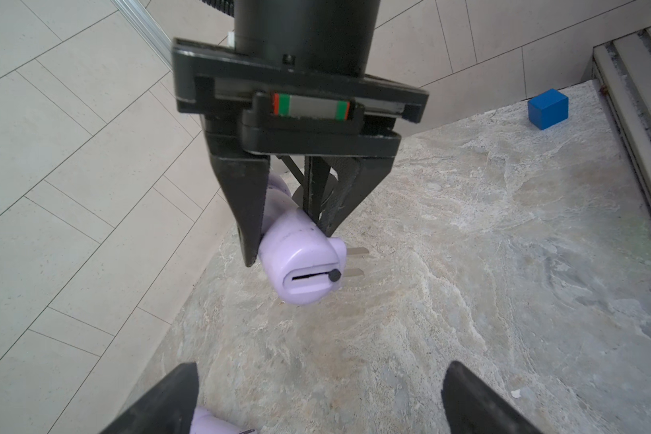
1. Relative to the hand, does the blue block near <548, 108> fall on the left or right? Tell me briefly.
From what I can see, right.
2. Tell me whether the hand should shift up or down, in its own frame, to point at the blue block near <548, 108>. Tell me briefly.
It's up in the gripper's frame.
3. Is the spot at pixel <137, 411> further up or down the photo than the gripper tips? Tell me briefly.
In the photo, the spot at pixel <137, 411> appears further down.
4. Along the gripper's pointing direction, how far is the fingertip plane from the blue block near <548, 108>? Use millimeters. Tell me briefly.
Close to 291 millimeters.
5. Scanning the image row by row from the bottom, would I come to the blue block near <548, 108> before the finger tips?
No.
